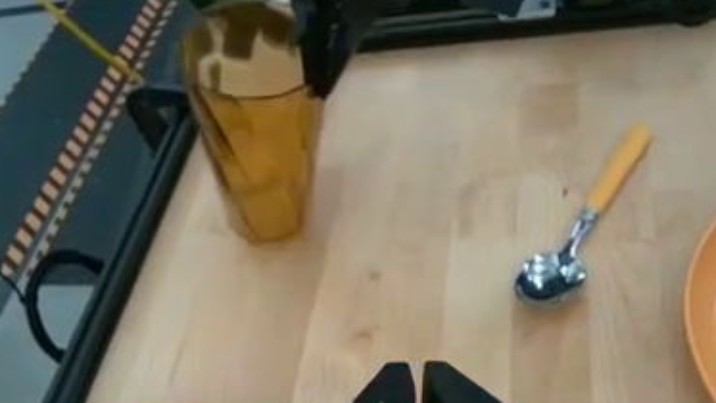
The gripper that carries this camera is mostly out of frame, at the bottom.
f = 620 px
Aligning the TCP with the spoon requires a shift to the right.
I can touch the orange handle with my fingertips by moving 19.6 cm to the right, 0.0 cm up and 38.4 cm forward.
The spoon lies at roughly 40.7 cm from the camera.
